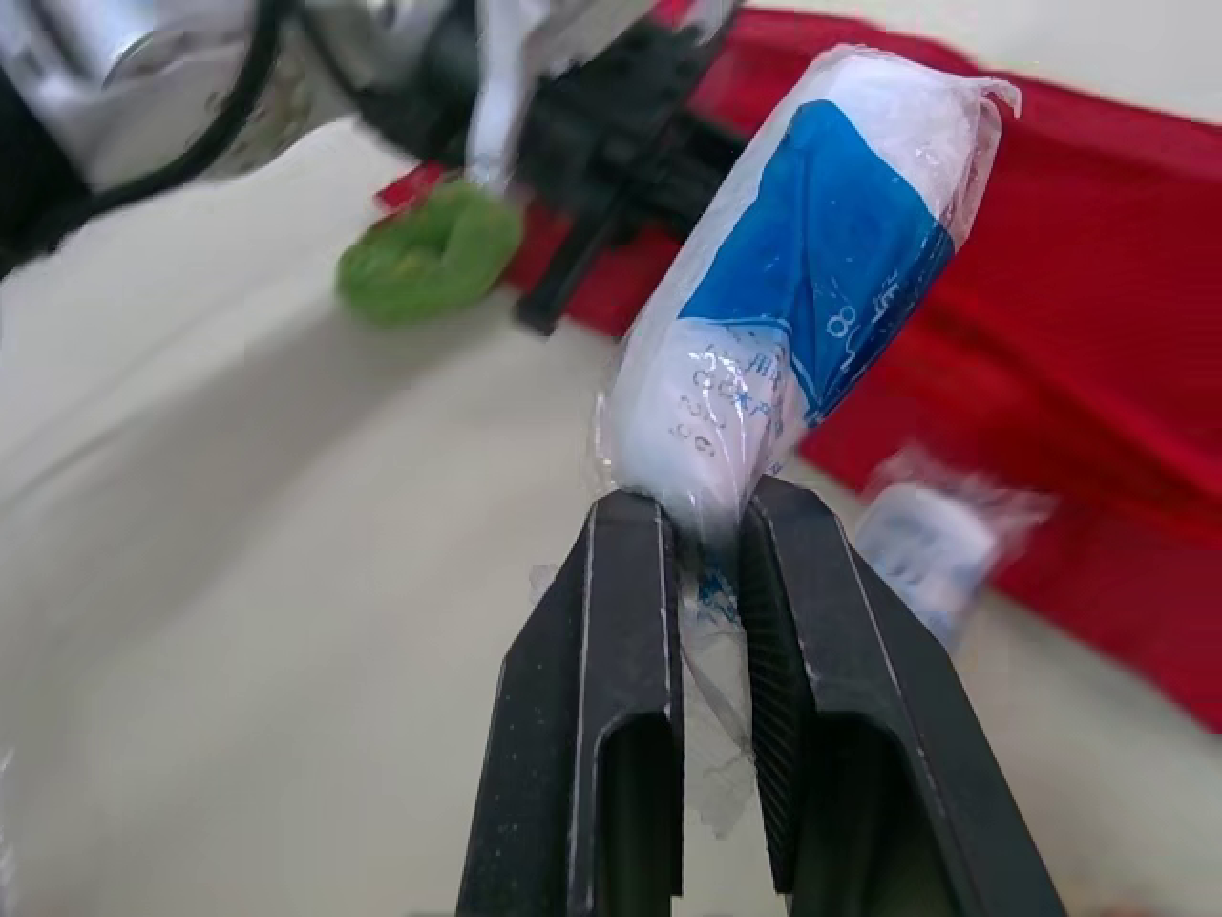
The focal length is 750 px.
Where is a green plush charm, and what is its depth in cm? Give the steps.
Position in the image: (434, 258)
Opposite edges: (354, 308), (513, 209)
Size in the image = √((513 − 354)² + (308 − 209)²) = 187 px
Actual size ≈ 6.7 cm
Distance = focal length × actual size / size in the image = 750 × 6.7 / 187 = 26.9 cm
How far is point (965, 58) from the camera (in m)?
0.254
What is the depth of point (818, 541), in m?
0.075
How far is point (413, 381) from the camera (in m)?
0.251
